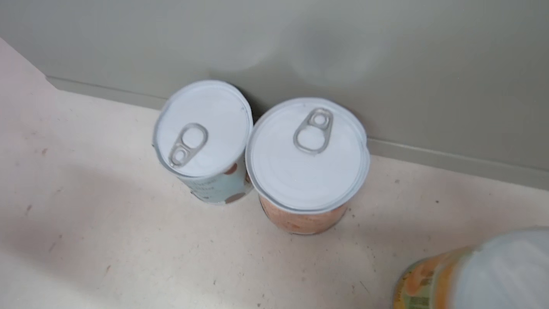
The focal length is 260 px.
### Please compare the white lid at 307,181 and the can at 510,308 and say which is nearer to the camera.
The can.

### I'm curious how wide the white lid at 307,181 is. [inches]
2.9 inches.

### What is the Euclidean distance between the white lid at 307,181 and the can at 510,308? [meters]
0.095 meters.

